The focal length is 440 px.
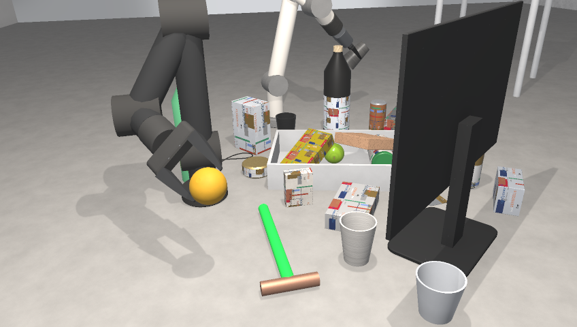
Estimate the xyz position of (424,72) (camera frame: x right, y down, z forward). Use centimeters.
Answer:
(19.9, -13.3, 63.8)

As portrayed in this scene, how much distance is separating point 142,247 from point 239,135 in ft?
1.835

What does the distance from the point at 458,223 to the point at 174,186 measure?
0.577m

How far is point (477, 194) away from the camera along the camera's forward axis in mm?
1128

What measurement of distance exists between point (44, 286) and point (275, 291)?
453mm

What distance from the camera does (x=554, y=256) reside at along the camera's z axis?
0.890m

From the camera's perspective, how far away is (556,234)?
0.959 metres

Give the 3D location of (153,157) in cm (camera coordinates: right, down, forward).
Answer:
(-27.9, -1.2, 90.0)

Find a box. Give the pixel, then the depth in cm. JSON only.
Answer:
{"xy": [350, 202], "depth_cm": 102.5}

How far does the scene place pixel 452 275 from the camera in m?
0.751

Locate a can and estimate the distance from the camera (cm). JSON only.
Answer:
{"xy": [255, 167], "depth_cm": 122.8}

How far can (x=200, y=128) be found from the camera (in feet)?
3.413

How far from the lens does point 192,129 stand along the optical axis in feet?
2.918

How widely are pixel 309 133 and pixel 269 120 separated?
0.168m

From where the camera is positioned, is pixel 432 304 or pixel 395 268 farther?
pixel 395 268

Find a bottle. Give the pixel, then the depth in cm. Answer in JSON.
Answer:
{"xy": [337, 92], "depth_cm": 139.6}

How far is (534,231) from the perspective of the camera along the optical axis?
0.970 meters

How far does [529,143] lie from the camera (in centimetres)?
142.3

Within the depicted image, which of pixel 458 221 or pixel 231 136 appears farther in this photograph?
pixel 231 136

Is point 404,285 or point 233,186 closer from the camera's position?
point 404,285
